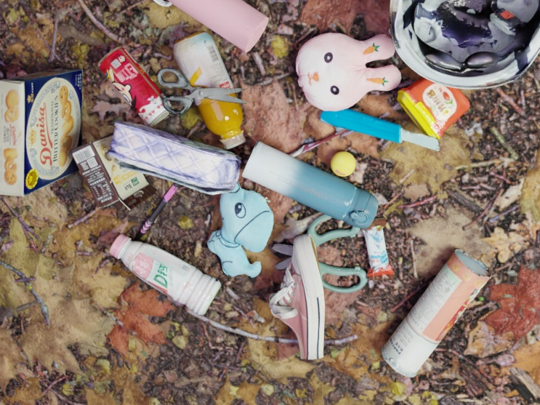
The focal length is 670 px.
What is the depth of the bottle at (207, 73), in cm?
107.1
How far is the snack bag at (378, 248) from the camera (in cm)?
109.8
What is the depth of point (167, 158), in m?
1.024
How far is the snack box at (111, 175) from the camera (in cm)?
110.9
